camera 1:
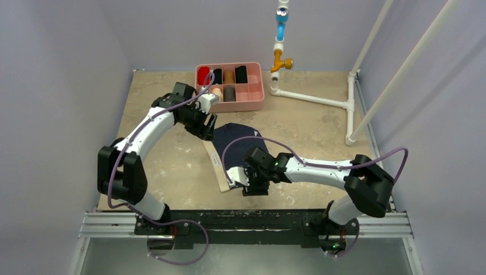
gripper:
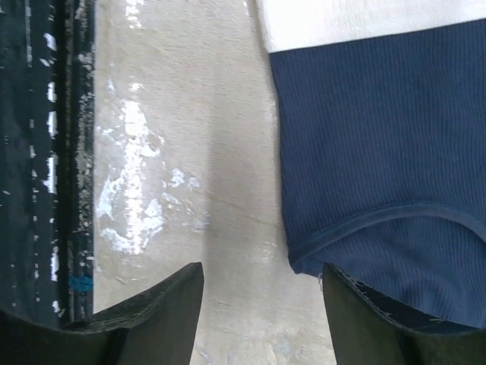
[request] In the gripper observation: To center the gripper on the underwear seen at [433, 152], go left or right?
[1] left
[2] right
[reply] [2] right
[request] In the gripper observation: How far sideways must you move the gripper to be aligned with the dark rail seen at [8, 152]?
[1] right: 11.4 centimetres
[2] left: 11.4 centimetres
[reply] [2] left: 11.4 centimetres
